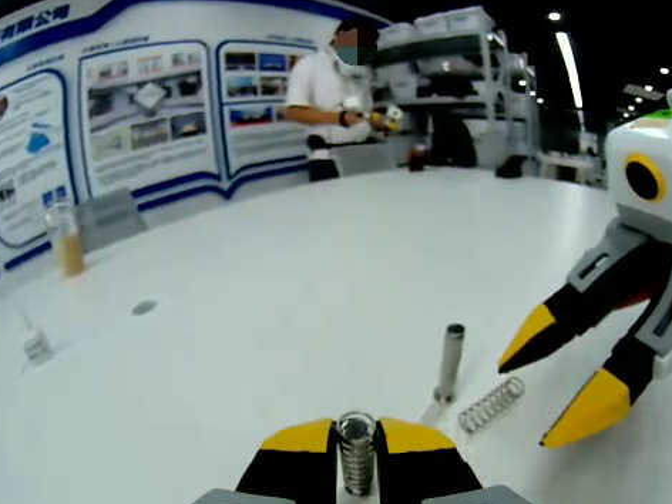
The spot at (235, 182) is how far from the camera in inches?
The spot at (235, 182) sits about 84.3 inches away.
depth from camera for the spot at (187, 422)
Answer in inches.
Looks like 6.7 inches.
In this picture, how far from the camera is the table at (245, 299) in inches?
13.3 inches from the camera.
